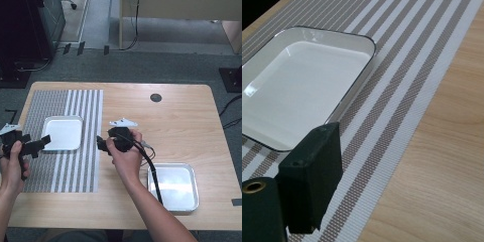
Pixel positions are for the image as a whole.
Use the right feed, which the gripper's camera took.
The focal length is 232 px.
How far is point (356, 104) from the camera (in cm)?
22.1
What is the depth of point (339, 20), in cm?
30.7
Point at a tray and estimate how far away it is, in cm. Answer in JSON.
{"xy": [291, 80], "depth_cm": 26.1}
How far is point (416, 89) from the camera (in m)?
0.22
